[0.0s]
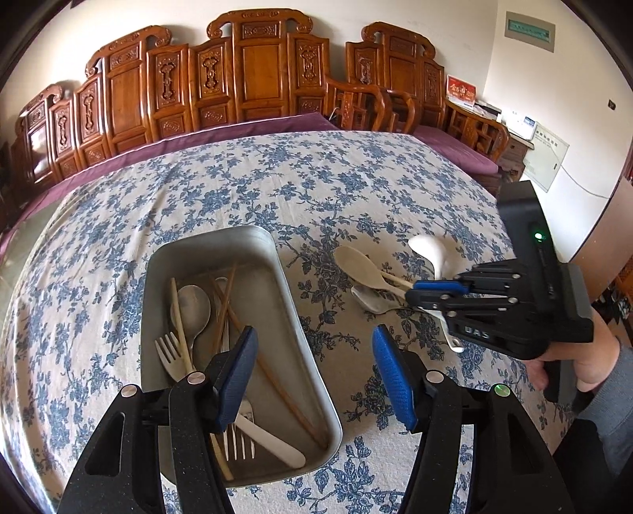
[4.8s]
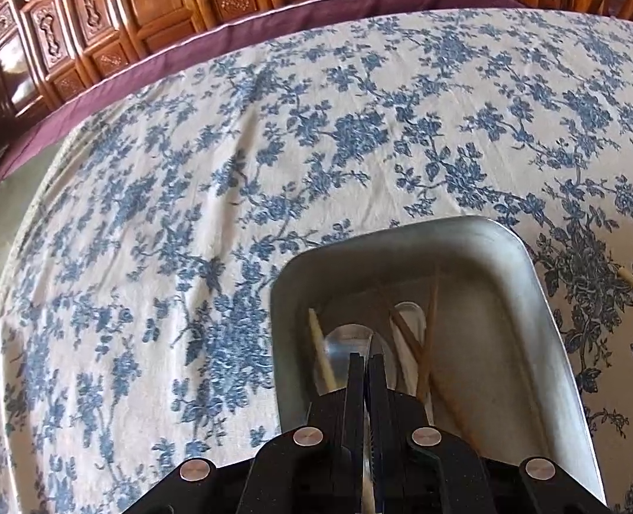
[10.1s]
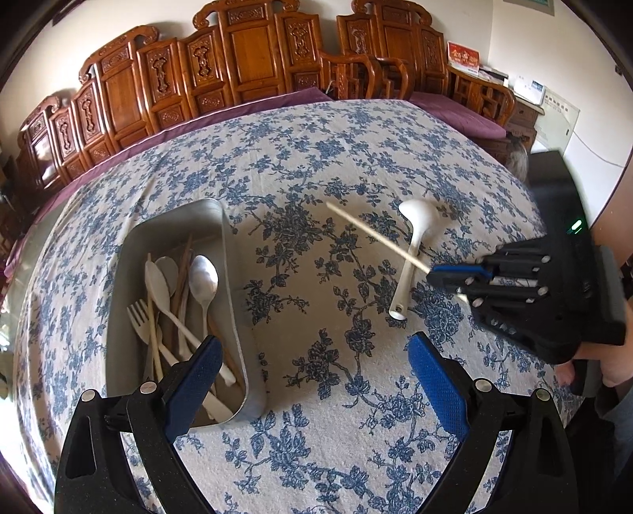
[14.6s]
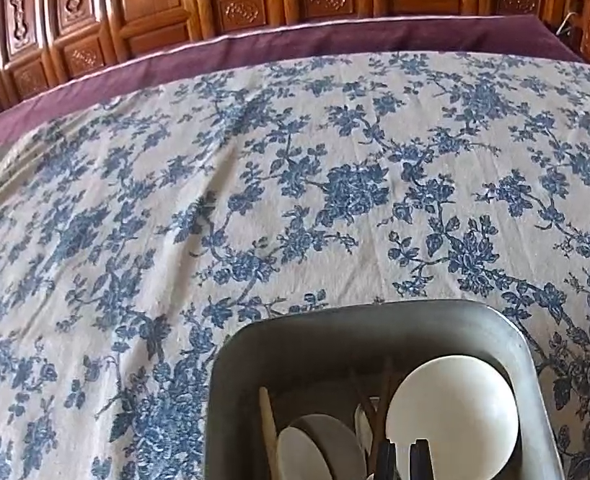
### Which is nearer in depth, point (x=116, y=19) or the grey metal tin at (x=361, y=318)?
the grey metal tin at (x=361, y=318)

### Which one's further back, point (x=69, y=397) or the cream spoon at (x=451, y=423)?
point (x=69, y=397)

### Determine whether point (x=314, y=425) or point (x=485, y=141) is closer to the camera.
point (x=314, y=425)

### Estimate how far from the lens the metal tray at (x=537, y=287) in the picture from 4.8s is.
approximately 135 mm

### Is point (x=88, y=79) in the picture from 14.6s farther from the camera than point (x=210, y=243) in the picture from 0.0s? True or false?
true

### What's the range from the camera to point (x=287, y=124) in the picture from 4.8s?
approximately 329 mm

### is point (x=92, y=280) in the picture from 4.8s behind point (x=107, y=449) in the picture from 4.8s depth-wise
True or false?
true

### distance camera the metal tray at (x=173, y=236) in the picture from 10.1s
approximately 240 mm

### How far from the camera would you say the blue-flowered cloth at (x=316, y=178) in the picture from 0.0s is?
approximately 394 mm

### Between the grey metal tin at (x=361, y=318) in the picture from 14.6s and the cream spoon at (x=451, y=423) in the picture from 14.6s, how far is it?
approximately 57 mm

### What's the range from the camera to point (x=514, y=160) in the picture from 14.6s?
approximately 318 mm

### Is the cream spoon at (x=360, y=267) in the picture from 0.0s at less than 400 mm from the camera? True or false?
true

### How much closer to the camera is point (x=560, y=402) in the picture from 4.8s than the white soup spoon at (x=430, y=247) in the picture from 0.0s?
146 mm

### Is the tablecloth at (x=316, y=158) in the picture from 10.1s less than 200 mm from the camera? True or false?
false

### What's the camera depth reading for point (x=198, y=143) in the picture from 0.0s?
approximately 790 mm

